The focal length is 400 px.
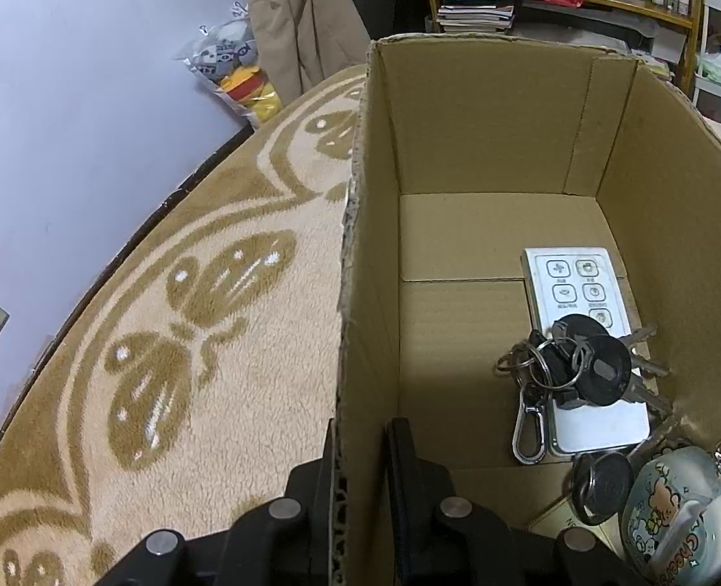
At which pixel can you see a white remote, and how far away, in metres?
(603, 429), 0.144 metres

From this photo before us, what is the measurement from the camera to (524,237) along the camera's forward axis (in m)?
0.220

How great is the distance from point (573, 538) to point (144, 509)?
8.68 inches

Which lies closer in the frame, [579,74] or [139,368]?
[579,74]

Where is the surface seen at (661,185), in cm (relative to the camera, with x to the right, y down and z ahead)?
(14.6, -5.6, 15.1)

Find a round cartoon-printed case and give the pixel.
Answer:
[688, 521]

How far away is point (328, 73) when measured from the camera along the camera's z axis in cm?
99.2

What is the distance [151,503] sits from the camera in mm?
183

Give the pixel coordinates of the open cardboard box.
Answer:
(367, 268)

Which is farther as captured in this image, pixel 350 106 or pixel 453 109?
pixel 350 106

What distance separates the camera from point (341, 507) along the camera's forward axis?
0.068 meters

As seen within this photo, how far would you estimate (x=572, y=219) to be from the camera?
8.76 inches

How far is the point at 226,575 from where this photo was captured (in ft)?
0.176

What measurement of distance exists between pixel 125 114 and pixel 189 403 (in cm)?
97.7

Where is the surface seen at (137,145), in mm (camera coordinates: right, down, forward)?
(-597, -409, 910)

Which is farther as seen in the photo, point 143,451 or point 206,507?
point 143,451

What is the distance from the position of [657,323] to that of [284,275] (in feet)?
0.741

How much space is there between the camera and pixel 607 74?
0.157 metres

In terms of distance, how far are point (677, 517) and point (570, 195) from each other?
0.204 m

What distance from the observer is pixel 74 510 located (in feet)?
0.615
